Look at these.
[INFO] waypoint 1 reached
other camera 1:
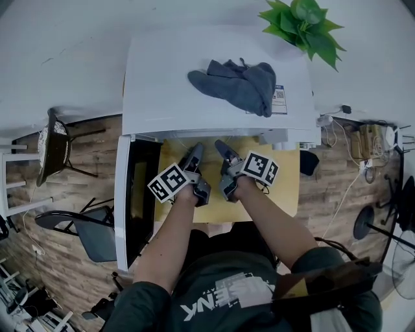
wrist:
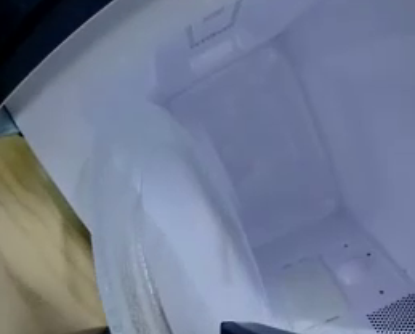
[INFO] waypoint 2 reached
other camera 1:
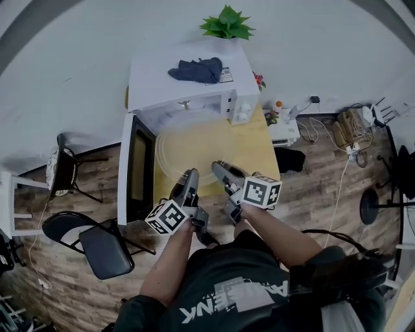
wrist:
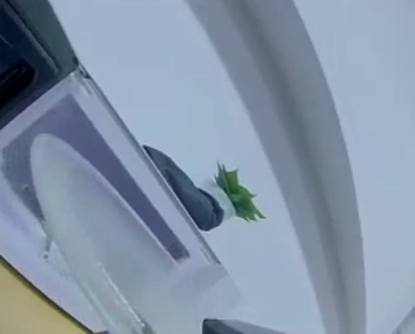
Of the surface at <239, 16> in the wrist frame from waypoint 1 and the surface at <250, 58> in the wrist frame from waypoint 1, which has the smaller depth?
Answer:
The surface at <239, 16> in the wrist frame from waypoint 1
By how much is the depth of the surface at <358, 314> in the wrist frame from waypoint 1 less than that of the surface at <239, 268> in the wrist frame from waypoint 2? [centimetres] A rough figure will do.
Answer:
55 centimetres
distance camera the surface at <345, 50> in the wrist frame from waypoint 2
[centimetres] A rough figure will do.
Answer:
62 centimetres
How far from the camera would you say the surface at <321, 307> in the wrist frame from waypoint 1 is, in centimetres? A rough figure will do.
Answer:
23 centimetres
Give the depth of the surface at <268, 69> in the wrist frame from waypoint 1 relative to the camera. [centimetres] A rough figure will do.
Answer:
33 centimetres
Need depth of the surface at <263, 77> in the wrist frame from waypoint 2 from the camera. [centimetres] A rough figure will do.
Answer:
71 centimetres
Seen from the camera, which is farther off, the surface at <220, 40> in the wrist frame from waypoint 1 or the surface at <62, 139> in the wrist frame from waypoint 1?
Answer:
The surface at <220, 40> in the wrist frame from waypoint 1
